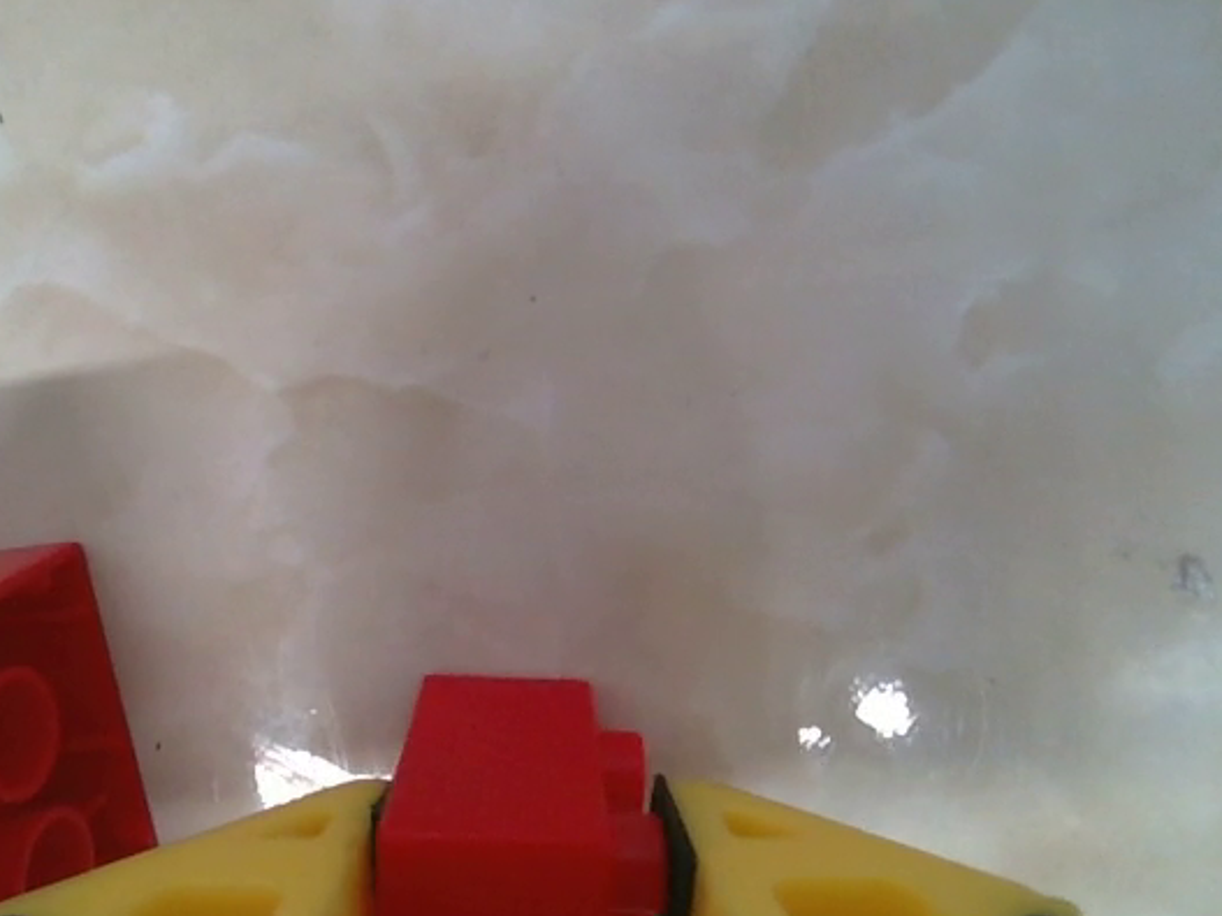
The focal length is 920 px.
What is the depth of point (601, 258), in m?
0.095
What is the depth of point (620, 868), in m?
0.080
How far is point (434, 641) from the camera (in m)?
0.104
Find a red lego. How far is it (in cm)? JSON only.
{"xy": [515, 838], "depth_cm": 7.5}
